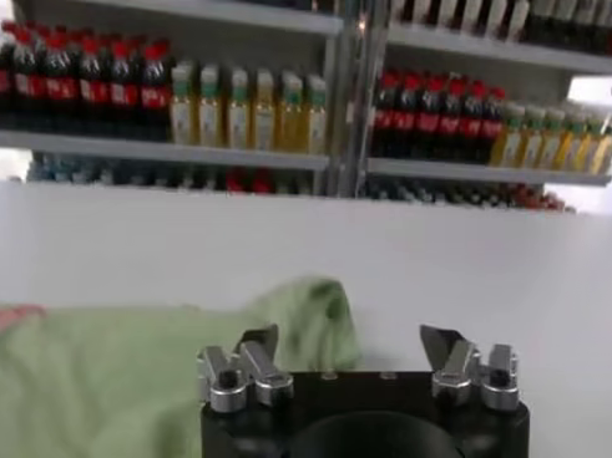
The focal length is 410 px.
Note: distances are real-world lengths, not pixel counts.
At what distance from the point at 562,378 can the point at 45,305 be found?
42.2 centimetres

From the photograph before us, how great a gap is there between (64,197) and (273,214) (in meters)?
0.254

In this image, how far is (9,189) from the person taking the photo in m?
0.521

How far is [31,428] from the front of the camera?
23.5 cm

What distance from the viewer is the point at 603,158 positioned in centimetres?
129.0

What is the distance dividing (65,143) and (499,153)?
47.07 inches

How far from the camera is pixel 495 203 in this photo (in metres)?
1.393

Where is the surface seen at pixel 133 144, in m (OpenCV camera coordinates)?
(-0.425, -0.208, 1.039)

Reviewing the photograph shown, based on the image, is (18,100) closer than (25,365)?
No

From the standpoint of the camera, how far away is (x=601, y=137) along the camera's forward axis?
1.265 meters

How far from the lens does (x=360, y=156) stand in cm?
105.6

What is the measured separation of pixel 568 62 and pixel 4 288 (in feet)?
4.392

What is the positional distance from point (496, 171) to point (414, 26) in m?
0.499

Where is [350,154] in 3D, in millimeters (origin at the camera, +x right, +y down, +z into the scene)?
(116, -189, 1045)

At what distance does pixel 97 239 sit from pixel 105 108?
728 millimetres

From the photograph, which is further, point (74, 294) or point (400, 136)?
point (400, 136)

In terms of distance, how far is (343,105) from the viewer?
1.020 meters

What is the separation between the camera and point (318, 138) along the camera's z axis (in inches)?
43.50

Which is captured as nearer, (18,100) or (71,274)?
(71,274)

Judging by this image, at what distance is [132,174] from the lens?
119.6 cm

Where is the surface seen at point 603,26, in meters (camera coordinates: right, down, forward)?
(0.826, -0.561, 1.082)
